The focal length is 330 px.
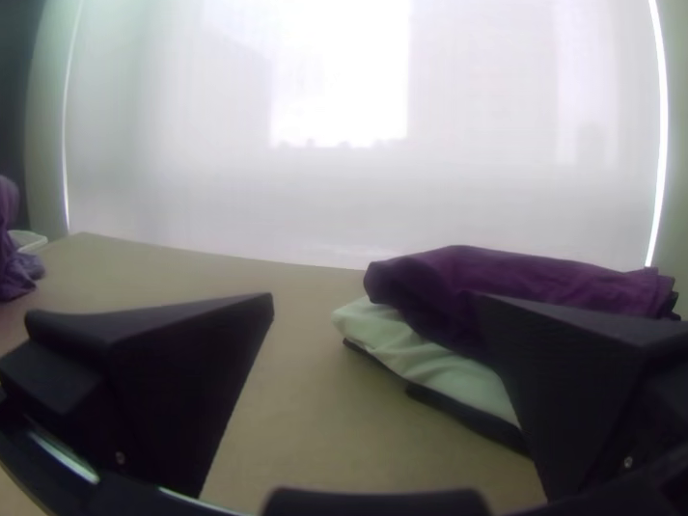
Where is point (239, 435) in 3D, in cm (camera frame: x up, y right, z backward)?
(-14.3, -8.5, -22.8)

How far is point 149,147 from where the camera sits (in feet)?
2.490

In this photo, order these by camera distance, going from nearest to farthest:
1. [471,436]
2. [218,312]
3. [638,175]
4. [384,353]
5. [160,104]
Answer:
[218,312], [471,436], [384,353], [638,175], [160,104]

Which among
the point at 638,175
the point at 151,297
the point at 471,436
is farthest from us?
the point at 638,175

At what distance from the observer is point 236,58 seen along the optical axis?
2.080ft

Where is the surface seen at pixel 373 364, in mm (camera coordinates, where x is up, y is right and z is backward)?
(-109, 28, -325)

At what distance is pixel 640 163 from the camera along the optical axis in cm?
49.2

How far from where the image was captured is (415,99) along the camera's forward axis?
0.583 m

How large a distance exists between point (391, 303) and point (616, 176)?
614mm

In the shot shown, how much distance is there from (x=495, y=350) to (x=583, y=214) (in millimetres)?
666

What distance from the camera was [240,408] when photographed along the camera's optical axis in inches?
10.16

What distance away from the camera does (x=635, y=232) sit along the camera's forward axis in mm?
541

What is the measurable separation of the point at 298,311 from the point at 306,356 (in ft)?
0.335

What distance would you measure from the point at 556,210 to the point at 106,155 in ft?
4.057

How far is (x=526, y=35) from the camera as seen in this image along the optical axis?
1.579 feet

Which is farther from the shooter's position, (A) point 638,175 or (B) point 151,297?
(A) point 638,175

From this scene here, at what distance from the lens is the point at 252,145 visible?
2.258 ft

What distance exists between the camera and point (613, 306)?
186 millimetres

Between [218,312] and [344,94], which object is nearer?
[218,312]

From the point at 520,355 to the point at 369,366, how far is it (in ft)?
0.850

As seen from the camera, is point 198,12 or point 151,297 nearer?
point 151,297

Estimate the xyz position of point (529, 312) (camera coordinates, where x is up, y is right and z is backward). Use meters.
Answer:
(-0.015, 0.046, -0.073)

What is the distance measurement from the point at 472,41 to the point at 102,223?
117.4cm
